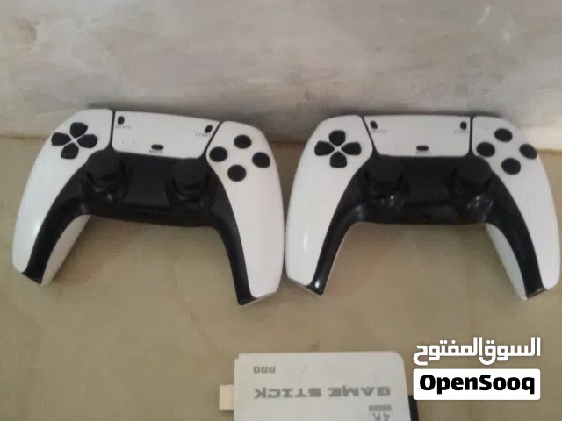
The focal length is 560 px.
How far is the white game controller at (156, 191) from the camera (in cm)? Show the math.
Edges: (17, 215), (284, 215)
True size ≈ 15.5 cm
Size in pixels = 284 - 17 = 267 px
Depth = focal length × true size / size in pixels = 560 × 15.5 / 267 = 32.5 cm
